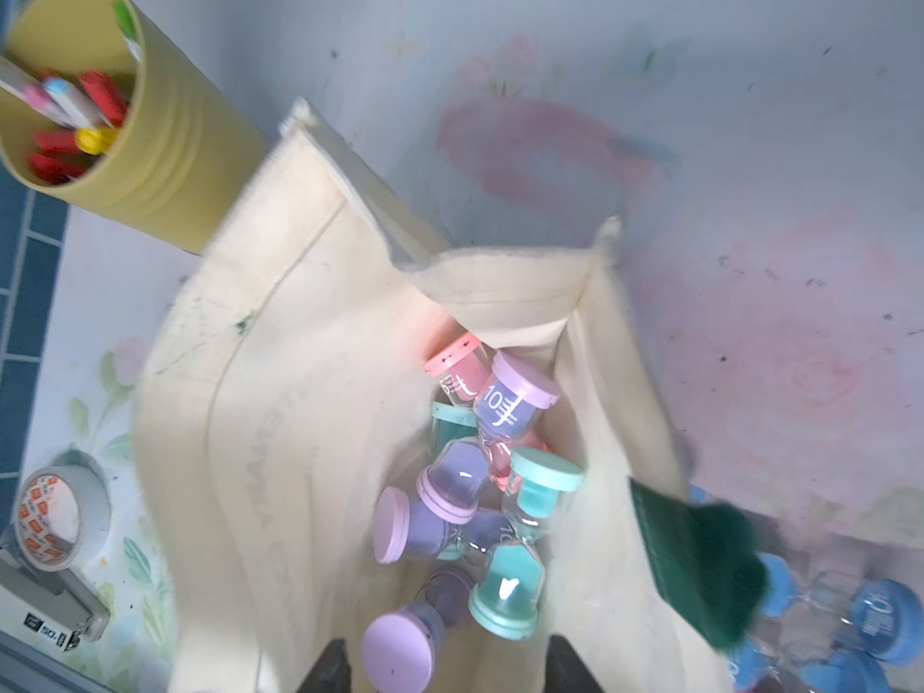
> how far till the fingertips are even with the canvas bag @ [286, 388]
Roughly 10.9 cm.
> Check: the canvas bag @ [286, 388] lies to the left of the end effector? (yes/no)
Yes.
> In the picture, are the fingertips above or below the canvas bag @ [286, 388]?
Below.
